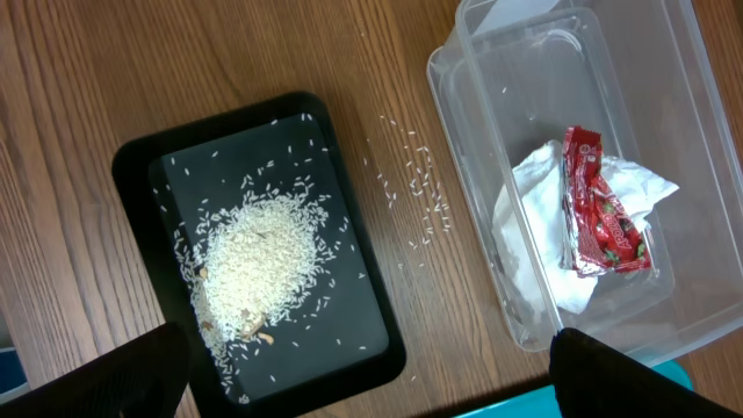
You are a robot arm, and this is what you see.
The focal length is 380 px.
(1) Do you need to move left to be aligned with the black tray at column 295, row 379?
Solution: yep
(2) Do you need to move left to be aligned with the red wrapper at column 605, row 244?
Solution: nope
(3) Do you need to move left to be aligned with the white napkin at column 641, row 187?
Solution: nope
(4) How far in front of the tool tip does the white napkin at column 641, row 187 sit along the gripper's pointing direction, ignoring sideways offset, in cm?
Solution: about 24.8 centimetres
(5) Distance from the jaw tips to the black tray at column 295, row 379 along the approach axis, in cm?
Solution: about 18.5 centimetres
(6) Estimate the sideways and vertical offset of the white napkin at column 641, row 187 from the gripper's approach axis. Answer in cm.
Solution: 24.7 centimetres to the right, 6.0 centimetres down
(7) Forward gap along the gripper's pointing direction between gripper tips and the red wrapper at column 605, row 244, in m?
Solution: about 0.215 metres
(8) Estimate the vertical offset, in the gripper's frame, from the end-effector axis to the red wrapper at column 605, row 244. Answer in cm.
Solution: 10.1 centimetres down
